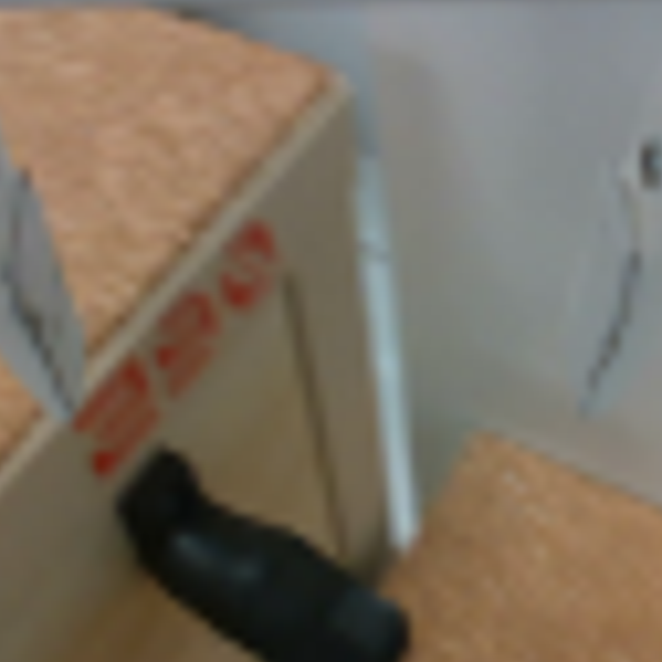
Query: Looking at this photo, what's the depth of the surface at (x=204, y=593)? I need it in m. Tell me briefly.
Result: The surface at (x=204, y=593) sits 0.288 meters from the camera.
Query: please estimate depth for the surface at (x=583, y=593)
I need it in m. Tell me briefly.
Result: The z-distance from the camera to the surface at (x=583, y=593) is 0.429 meters.
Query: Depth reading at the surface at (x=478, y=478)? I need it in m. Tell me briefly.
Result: Relative to the camera, the surface at (x=478, y=478) sits at a depth of 0.468 meters.
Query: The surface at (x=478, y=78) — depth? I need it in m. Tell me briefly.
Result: The surface at (x=478, y=78) appears at a camera distance of 0.384 meters.
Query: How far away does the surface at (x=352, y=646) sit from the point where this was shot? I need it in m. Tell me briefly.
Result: The surface at (x=352, y=646) appears at a camera distance of 0.278 meters.
